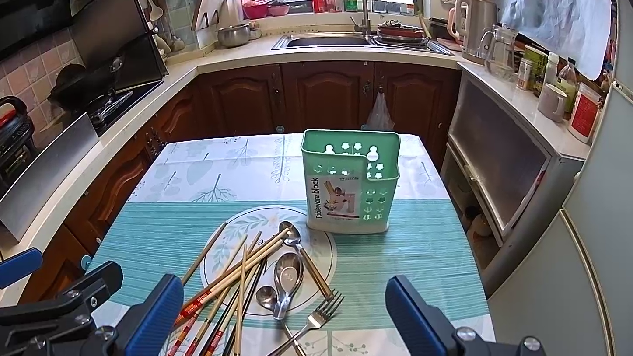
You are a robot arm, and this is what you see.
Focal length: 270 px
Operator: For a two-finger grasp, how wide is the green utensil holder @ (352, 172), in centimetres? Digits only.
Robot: 13.2
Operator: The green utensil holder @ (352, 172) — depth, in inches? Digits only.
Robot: 14.1
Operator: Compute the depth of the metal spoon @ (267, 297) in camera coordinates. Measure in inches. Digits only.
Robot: 14.3
